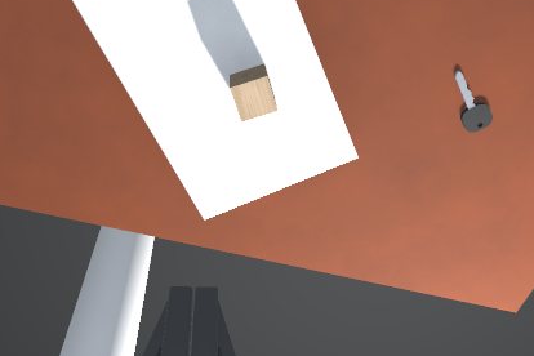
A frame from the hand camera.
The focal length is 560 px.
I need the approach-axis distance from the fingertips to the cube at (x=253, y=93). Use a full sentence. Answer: The forward distance from the fingertips along the tool axis to the cube at (x=253, y=93) is 19.9 cm.
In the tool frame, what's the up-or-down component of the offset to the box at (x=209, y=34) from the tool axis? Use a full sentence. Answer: To line the gripper up with the box at (x=209, y=34) in its own frame, it must move 1.9 cm up.
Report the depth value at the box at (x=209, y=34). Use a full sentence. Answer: The box at (x=209, y=34) lies at roughly 34.1 cm from the camera.
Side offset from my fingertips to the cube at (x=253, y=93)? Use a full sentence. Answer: The lateral move that lines the hand up with the cube at (x=253, y=93) is 2.7 cm right.
